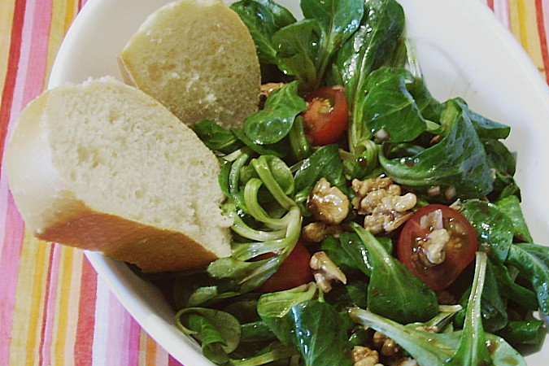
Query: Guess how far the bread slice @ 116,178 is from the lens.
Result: Roughly 33.7 centimetres.
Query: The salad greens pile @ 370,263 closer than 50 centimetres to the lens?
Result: yep
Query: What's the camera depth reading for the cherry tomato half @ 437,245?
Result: It's 35.0 centimetres away.
